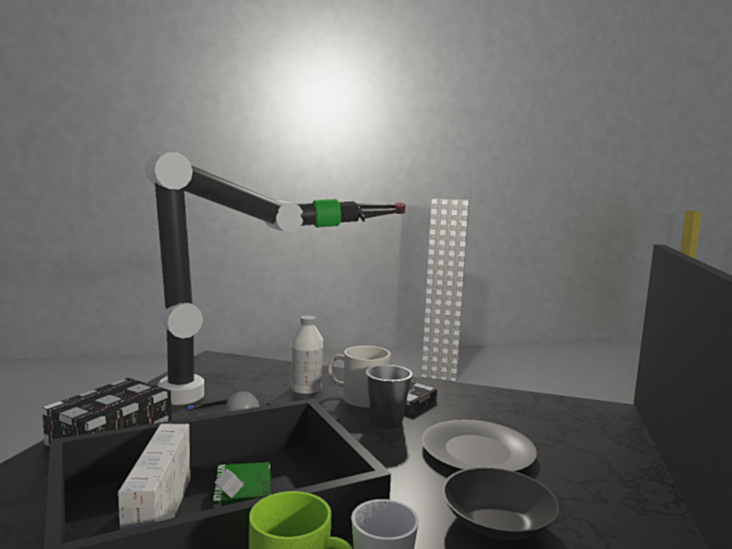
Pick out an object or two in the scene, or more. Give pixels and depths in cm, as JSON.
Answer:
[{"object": "box", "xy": [156, 479], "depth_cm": 65.7}, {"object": "bowl", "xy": [500, 502], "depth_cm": 78.7}, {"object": "cube", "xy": [229, 483], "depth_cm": 71.8}]

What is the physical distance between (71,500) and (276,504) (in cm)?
33.7

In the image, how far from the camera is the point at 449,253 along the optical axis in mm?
2955

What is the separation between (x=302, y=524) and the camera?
611 millimetres

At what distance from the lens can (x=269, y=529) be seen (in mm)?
602

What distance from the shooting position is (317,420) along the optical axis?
89.4cm

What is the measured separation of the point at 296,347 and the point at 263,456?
28.9 centimetres

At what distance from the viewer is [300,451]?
35.90 inches

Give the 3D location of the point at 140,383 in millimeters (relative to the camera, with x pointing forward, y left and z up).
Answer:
(1009, 398, -193)

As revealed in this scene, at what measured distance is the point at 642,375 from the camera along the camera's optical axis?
1.119 meters

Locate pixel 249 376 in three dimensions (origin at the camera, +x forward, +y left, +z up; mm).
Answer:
(1239, 253, -221)

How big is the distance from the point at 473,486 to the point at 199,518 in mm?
380

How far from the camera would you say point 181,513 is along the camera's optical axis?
2.419ft

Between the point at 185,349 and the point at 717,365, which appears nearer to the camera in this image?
the point at 717,365

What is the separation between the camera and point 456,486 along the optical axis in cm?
78.5

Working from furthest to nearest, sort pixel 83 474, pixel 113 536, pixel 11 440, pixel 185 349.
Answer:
1. pixel 11 440
2. pixel 185 349
3. pixel 83 474
4. pixel 113 536

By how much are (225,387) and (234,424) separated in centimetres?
31.2

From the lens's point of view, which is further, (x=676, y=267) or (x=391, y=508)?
(x=676, y=267)
